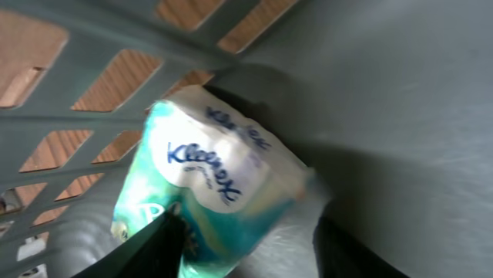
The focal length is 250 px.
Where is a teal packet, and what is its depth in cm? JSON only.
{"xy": [216, 172], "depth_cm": 7.6}
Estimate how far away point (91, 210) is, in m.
0.15
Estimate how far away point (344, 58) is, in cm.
8.4
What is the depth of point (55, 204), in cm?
12.4
